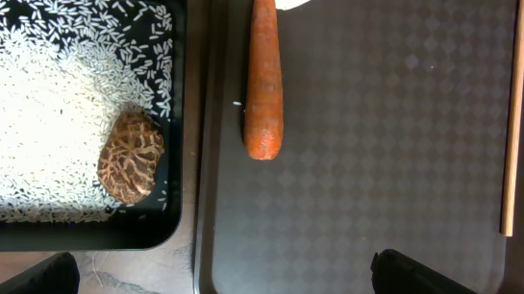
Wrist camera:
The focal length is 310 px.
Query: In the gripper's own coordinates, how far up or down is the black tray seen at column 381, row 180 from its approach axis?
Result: Down by 2.5 inches
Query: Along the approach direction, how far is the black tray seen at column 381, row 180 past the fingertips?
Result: 6.3 inches
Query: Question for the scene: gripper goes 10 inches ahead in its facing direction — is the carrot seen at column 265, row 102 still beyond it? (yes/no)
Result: No
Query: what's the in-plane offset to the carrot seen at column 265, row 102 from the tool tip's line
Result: Right by 1.1 inches, then up by 0.3 inches
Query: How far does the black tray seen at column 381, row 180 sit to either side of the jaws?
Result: Right by 5.2 inches
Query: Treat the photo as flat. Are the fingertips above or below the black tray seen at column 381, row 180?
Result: Below
